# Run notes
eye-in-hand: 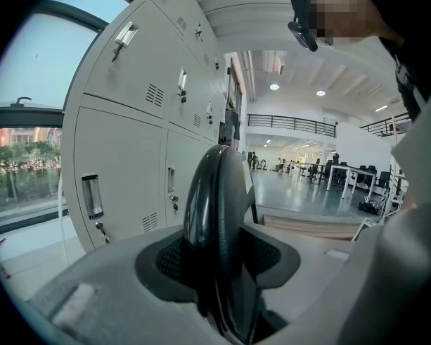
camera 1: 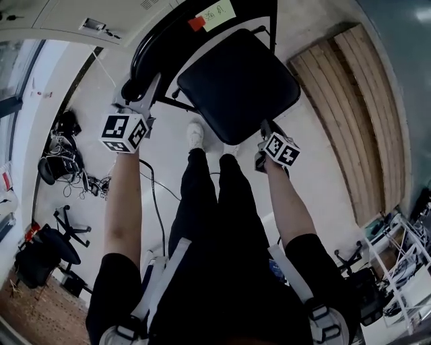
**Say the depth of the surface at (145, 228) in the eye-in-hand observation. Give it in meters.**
0.311 m

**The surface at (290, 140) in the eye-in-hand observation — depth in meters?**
5.742 m

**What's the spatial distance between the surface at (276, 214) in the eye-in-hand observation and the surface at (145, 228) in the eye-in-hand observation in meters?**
1.354 m

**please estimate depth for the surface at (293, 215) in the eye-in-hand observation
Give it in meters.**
1.089 m

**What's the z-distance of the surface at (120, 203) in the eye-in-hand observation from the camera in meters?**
0.228 m

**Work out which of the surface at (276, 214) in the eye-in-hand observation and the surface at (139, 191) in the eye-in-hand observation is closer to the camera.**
the surface at (139, 191) in the eye-in-hand observation

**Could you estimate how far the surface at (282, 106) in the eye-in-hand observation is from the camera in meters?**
5.411 m

